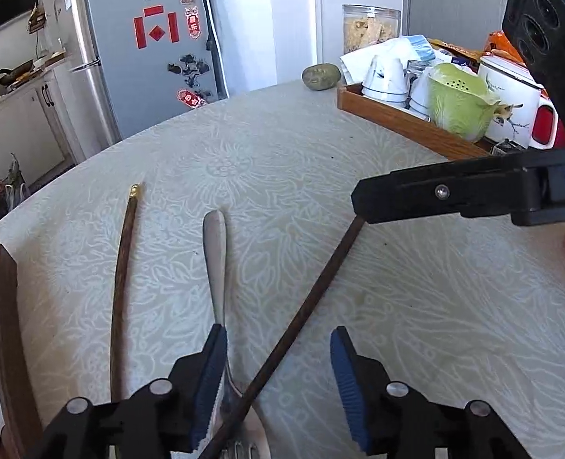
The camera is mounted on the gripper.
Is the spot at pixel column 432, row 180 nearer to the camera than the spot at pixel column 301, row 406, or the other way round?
The spot at pixel column 432, row 180 sits closer.
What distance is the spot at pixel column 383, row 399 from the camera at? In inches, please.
It's 2.7 inches away.
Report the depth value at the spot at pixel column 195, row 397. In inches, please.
About 2.8 inches.
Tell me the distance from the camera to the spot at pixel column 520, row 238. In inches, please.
Its depth is about 7.2 inches.
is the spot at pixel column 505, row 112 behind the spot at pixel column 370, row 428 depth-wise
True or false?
true
